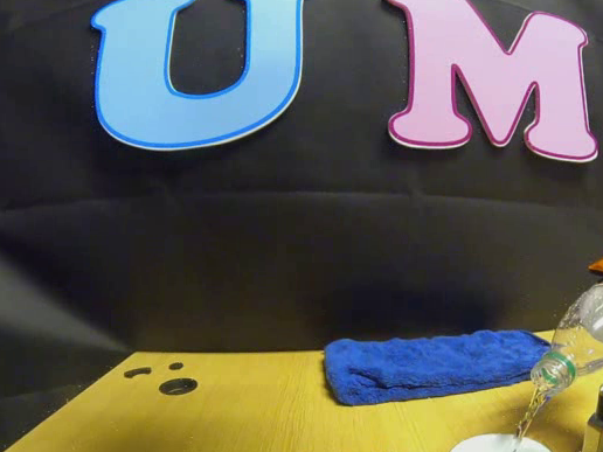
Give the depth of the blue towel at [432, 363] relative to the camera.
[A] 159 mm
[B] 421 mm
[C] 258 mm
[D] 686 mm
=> B
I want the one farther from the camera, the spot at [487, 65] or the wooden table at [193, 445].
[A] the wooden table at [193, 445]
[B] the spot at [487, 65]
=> B
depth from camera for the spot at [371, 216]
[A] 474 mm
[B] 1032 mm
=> A
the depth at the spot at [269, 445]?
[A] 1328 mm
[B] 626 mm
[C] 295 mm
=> C
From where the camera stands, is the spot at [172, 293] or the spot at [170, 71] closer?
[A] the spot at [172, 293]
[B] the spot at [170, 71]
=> B
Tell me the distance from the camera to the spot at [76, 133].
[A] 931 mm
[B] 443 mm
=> B
